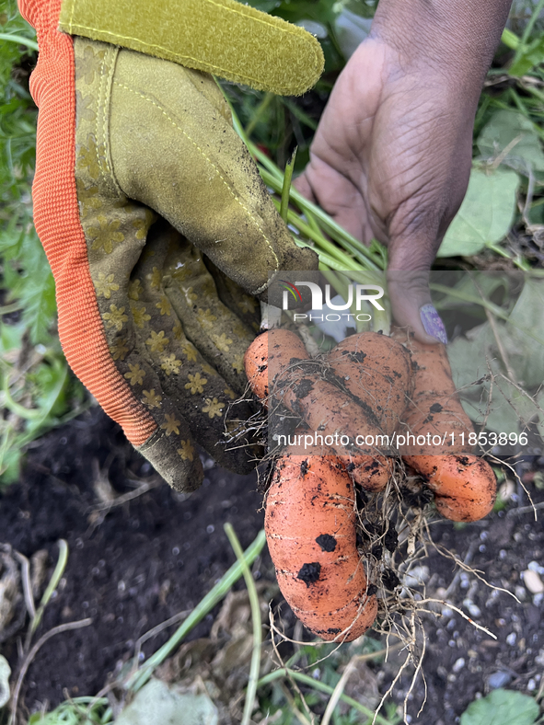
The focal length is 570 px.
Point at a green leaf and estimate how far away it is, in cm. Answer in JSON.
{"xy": [482, 213], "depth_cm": 31.2}
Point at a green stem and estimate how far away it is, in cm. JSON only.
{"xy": [197, 614], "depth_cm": 30.1}
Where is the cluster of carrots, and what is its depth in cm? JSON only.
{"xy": [333, 472], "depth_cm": 21.9}
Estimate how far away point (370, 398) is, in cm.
23.4
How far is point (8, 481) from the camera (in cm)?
35.9
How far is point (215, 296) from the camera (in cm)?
26.5
